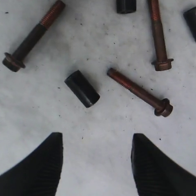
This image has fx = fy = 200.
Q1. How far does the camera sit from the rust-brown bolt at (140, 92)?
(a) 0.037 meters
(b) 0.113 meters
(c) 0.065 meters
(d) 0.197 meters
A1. (d) 0.197 meters

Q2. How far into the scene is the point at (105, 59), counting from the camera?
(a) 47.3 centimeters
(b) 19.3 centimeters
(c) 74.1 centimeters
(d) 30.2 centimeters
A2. (b) 19.3 centimeters

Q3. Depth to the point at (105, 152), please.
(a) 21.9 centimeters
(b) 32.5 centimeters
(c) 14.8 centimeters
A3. (a) 21.9 centimeters

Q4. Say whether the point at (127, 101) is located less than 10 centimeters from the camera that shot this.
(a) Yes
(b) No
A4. (b) No

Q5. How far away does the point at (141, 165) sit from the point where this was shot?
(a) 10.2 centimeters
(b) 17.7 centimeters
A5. (a) 10.2 centimeters

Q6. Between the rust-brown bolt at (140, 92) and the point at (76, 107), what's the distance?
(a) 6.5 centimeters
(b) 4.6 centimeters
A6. (a) 6.5 centimeters

